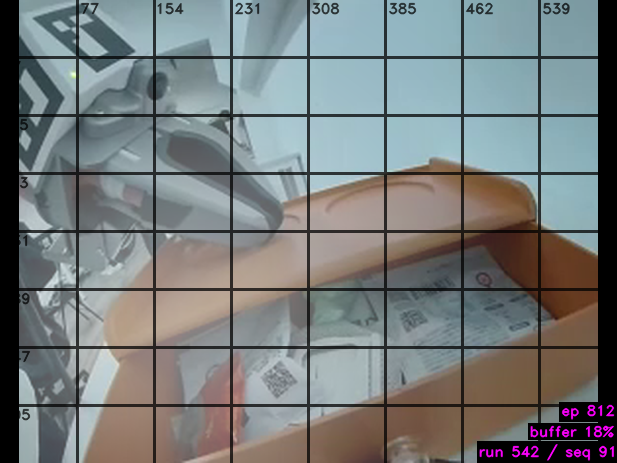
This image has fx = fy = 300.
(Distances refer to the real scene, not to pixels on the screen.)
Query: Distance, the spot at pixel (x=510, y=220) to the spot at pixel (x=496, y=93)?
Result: 38.3 cm
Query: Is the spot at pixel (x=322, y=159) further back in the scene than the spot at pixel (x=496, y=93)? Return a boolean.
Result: true
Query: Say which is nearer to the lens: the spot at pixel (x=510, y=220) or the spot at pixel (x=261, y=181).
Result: the spot at pixel (x=510, y=220)
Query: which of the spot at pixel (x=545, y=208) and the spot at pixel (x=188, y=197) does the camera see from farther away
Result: the spot at pixel (x=545, y=208)
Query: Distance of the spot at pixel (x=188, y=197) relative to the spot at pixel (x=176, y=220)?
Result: 1.7 cm
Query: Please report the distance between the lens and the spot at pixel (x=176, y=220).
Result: 18.0 cm
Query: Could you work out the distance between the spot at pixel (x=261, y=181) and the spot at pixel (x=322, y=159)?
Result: 148.6 cm
